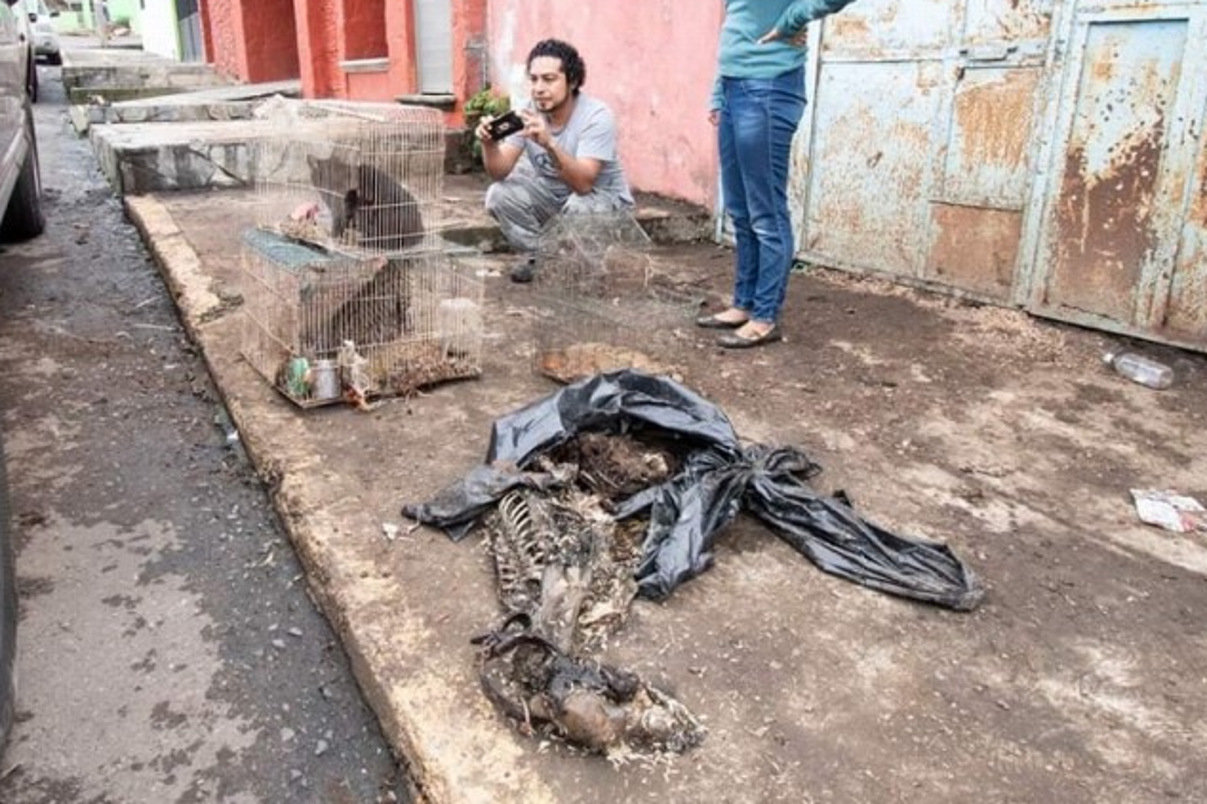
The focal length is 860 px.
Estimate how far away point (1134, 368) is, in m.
3.111
